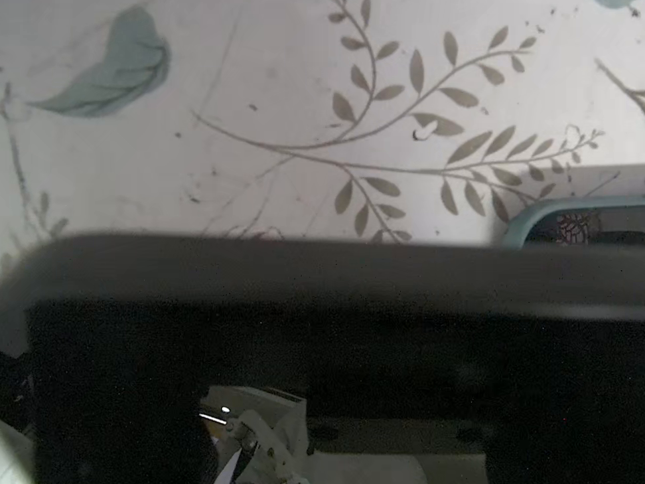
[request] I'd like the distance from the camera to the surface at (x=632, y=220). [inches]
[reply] Around 4.5 inches.
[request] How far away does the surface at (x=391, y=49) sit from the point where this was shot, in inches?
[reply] 3.8 inches.
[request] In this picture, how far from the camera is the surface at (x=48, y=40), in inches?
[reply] It's 3.5 inches away.
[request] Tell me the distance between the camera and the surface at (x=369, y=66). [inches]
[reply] The surface at (x=369, y=66) sits about 3.8 inches away.
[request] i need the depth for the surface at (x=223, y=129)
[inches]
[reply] The camera is 3.8 inches from the surface at (x=223, y=129).
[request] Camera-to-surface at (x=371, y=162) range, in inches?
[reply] About 4.0 inches.
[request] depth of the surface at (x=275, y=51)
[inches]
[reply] About 3.7 inches from the camera.
